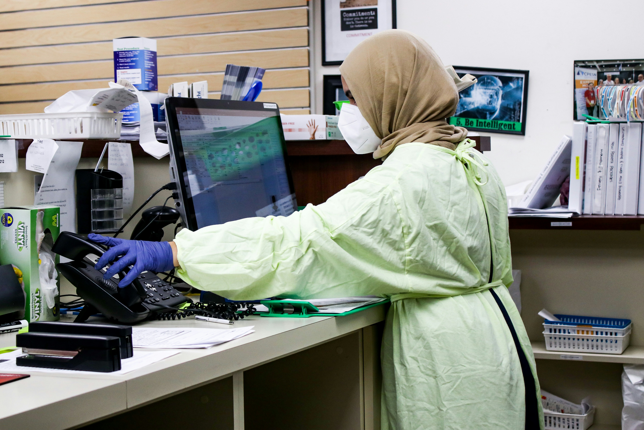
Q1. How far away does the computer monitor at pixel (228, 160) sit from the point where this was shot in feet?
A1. Depth: 7 ft.

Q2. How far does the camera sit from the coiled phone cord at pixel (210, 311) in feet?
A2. It's 6 ft away.

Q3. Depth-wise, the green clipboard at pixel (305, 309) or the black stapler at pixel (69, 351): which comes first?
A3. The black stapler is nearer the lens.

